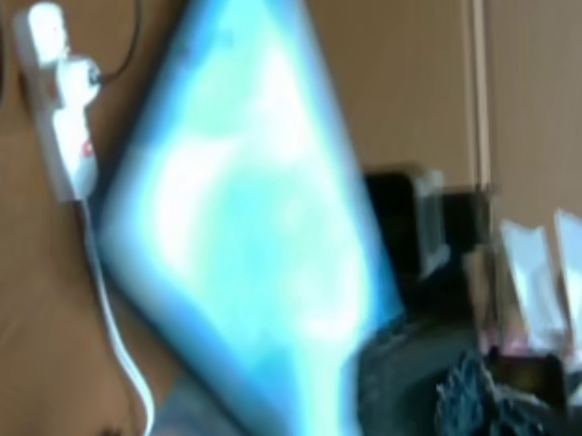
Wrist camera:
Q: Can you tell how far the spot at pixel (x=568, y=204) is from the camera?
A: approximately 95.2 centimetres
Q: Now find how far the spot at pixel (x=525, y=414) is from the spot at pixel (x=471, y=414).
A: approximately 1.5 centimetres
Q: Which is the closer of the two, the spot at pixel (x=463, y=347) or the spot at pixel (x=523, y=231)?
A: the spot at pixel (x=463, y=347)
